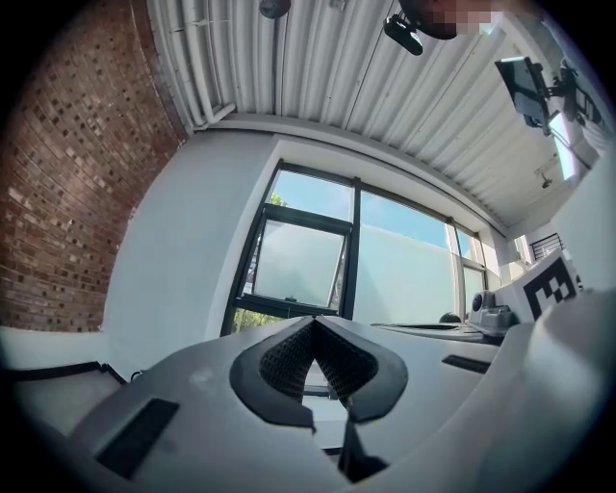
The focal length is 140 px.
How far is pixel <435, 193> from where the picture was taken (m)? 1.477 meters
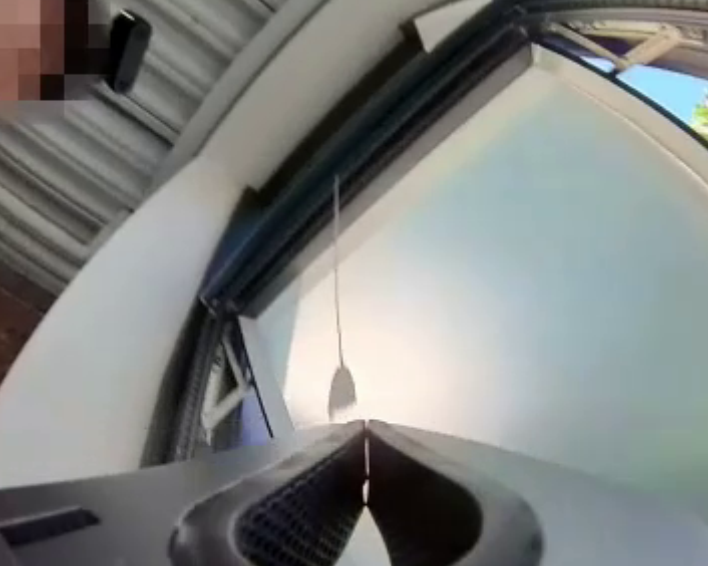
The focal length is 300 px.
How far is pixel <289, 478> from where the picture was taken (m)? 0.069 meters
